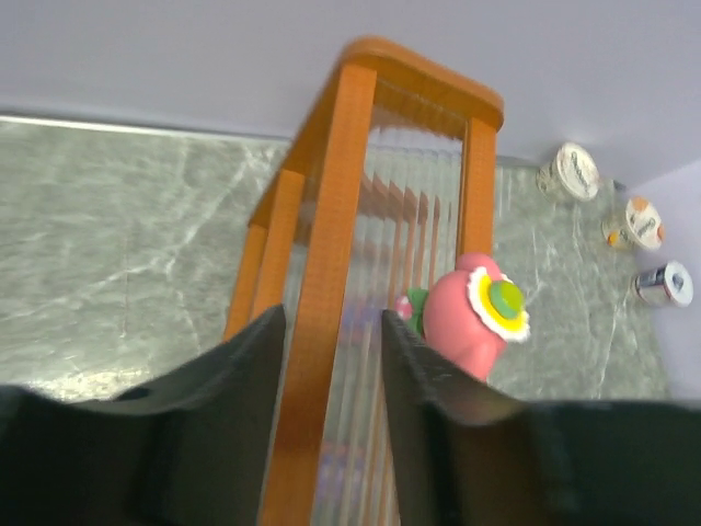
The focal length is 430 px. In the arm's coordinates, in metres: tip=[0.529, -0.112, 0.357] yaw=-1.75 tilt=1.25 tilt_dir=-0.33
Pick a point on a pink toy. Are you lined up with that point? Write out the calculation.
Pink toy: at (468, 317)
Where the gripper would land if lowered straight down: (295, 335)
Gap right in the image ≈ 0.055 m
Gap up in the image ≈ 0.004 m
Image right, in the arm's axes = (cos(yaw), sin(yaw)) = (cos(-1.75), sin(-1.75)) = (-0.178, -0.984)
Image up, in the arm's axes = (-sin(yaw), cos(yaw)) = (0.984, -0.178)
Move = gap right × image right + gap up × image up = 0.055 × (-0.178, -0.984) + 0.004 × (0.984, -0.178) = (-0.006, -0.055) m
New position = tip + move = (0.529, -0.112) + (-0.006, -0.055) = (0.523, -0.167) m
Distance to move = √((-0.006)² + (-0.055)²) = 0.055 m
Lined up (within 0.02 m)? 0.055 ≥ 0.02, so no
